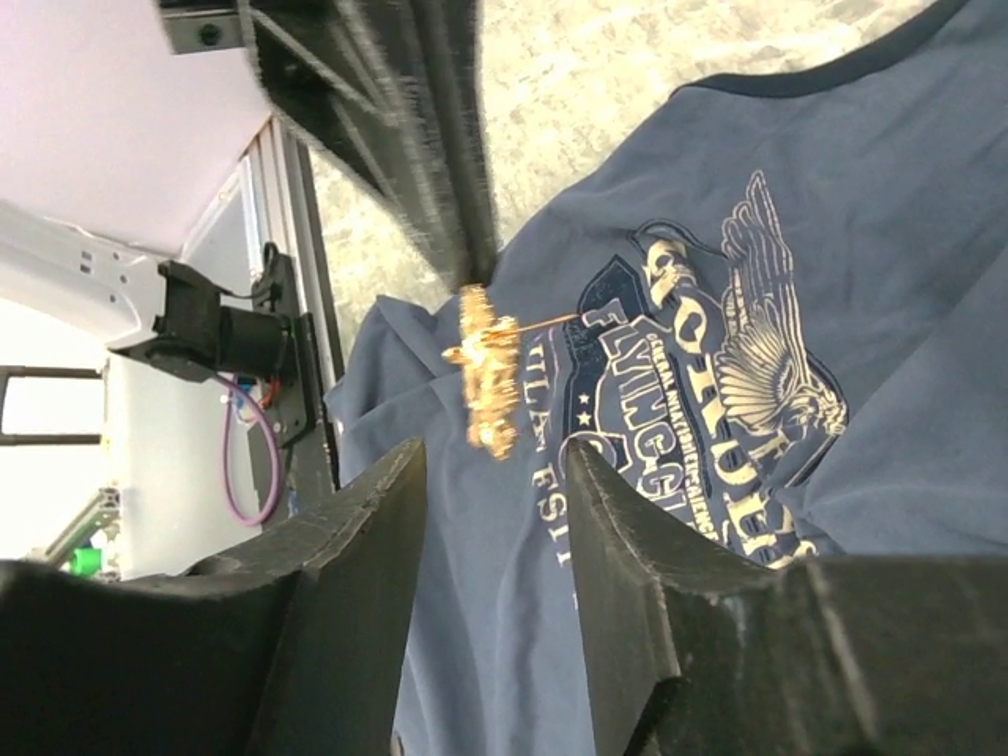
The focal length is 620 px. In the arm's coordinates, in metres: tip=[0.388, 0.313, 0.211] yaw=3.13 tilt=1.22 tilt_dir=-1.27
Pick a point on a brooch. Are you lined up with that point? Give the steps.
Brooch: at (492, 380)
Going straight down, the gripper lands at: (760, 485)
Error right in the image ≈ 0.014 m (as if seen from straight overhead; perspective puts the point's pixel left of the landing spot)
Error up in the image ≈ 0.013 m
Image right, in the arm's axes = (cos(yaw), sin(yaw)) = (cos(3.13), sin(3.13)) = (-1.000, 0.012)
Image up, in the arm's axes = (-sin(yaw), cos(yaw)) = (-0.012, -1.000)
Move = error right * image right + error up * image up = 0.014 * (-1.000, 0.012) + 0.013 * (-0.012, -1.000) = (-0.014, -0.013) m
Target = tip + move = (0.388, 0.313) + (-0.014, -0.013) = (0.374, 0.300) m
Distance to move = sqrt((-0.014)^2 + (-0.013)^2) = 0.019 m
Lined up (within 0.02 m)? 0.019 < 0.02, so yes
